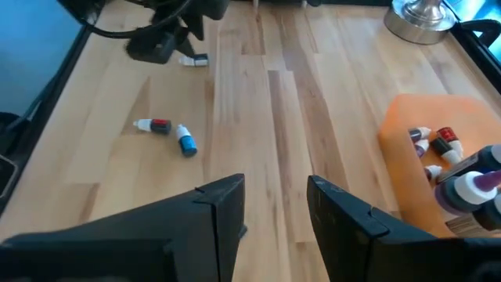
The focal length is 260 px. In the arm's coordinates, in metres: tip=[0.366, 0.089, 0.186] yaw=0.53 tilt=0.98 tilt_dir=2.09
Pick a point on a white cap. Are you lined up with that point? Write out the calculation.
White cap: pixel (475, 196)
Going straight down, the gripper lands at: (262, 268)
Offset right in the image ≈ 0.189 m
Offset up in the image ≈ 0.044 m
Image right, in the arm's axes = (cos(yaw), sin(yaw)) = (cos(0.53), sin(0.53)) = (0.863, 0.506)
Image up, in the arm's axes = (-sin(yaw), cos(yaw)) = (-0.506, 0.863)
Move = offset right × image right + offset up × image up = 0.189 × (0.863, 0.506) + 0.044 × (-0.506, 0.863) = (0.141, 0.134) m
Goal = tip + move = (0.366, 0.089) + (0.141, 0.134) = (0.507, 0.223) m
Length of the move = √(0.141² + 0.134²) = 0.195 m
Lined up (within 0.02 m)? 0.195 ≥ 0.02, so no
